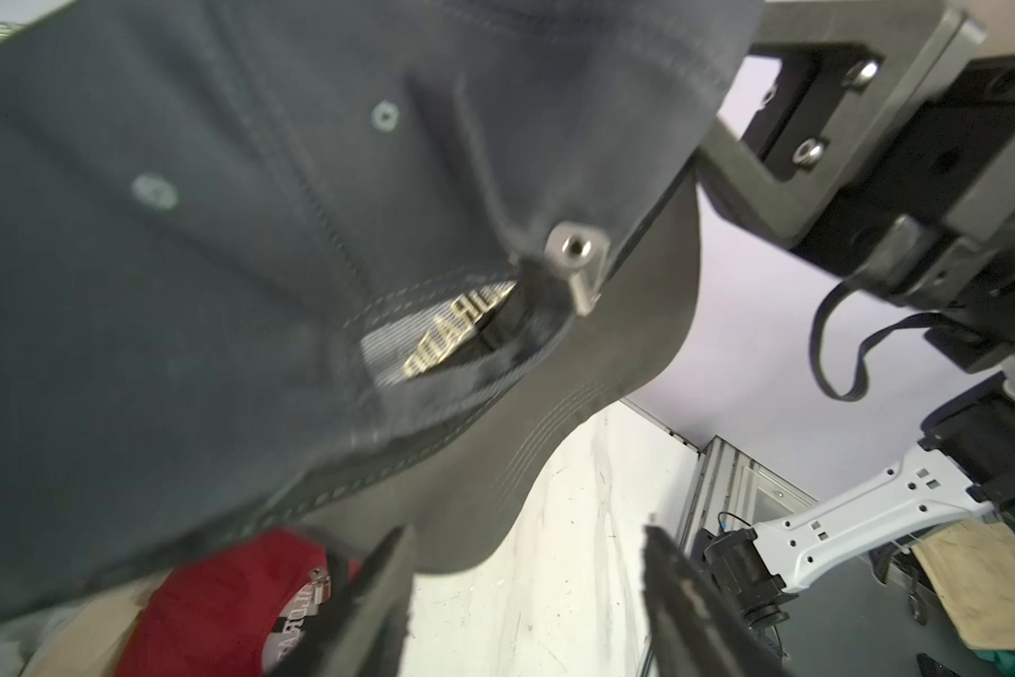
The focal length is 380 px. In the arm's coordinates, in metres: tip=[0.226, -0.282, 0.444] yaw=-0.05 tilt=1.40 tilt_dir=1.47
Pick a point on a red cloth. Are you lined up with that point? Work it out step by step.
Red cloth: at (201, 633)
Spot straight below the gripper: below the picture
Gap right in the picture ≈ -0.200 m
Gap up in the picture ≈ 0.073 m
Picture right, in the arm's axes = (cos(yaw), sin(yaw)) = (cos(-0.05), sin(-0.05)) = (0.999, -0.050)
Picture up, in the arm's axes = (-sin(yaw), cos(yaw)) = (0.050, 0.999)
Move = gap right × picture right + gap up × picture up = -0.200 × (0.999, -0.050) + 0.073 × (0.050, 0.999) = (-0.196, 0.083) m
New position = tip + move = (0.226, -0.282) + (-0.196, 0.083) = (0.030, -0.199) m
Length of the move = √((-0.196)² + 0.083²) = 0.213 m
Lined up (within 0.02 m)? 0.213 ≥ 0.02, so no
